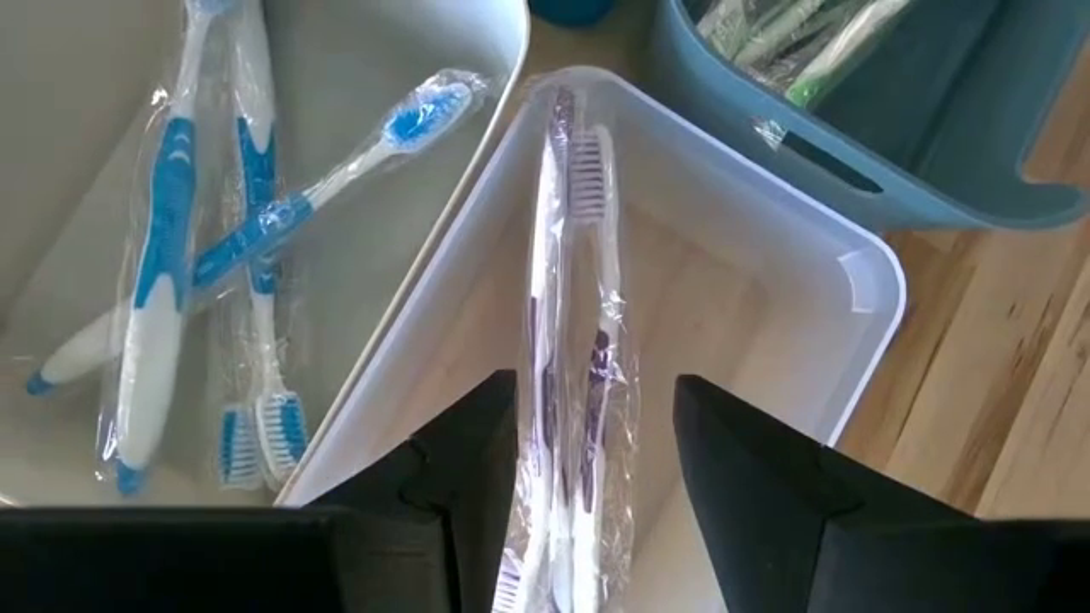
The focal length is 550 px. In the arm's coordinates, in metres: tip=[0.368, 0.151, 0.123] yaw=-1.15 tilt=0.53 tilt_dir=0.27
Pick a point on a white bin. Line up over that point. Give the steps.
White bin: at (748, 307)
Where the gripper would land: (562, 407)
Error right in the image ≈ 0.079 m
Error up in the image ≈ 0.040 m
Image right, in the arm's axes = (cos(yaw), sin(yaw)) = (cos(-1.15), sin(-1.15)) = (0.408, -0.913)
Image up, in the arm's axes = (-sin(yaw), cos(yaw)) = (0.913, 0.408)
Move = error right × image right + error up × image up = 0.079 × (0.408, -0.913) + 0.040 × (0.913, 0.408) = (0.069, -0.056) m
New position = tip + move = (0.368, 0.151) + (0.069, -0.056) = (0.437, 0.095) m
Length of the move = √(0.069² + (-0.056)²) = 0.089 m
Lined up before the move (within 0.02 m)? 0.089 ≥ 0.02, so no
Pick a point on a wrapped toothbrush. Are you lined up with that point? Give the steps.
Wrapped toothbrush: at (571, 307)
Where the gripper would land: (562, 407)
Error right in the image ≈ 0.002 m
Error up in the image ≈ 0.032 m
Image right, in the arm's axes = (cos(yaw), sin(yaw)) = (cos(-1.15), sin(-1.15)) = (0.408, -0.913)
Image up, in the arm's axes = (-sin(yaw), cos(yaw)) = (0.913, 0.408)
Move = error right × image right + error up × image up = 0.002 × (0.408, -0.913) + 0.032 × (0.913, 0.408) = (0.030, 0.011) m
New position = tip + move = (0.368, 0.151) + (0.030, 0.011) = (0.398, 0.162) m
Length of the move = √(0.030² + 0.011²) = 0.032 m
Lined up (within 0.02 m)? 0.032 ≥ 0.02, so no
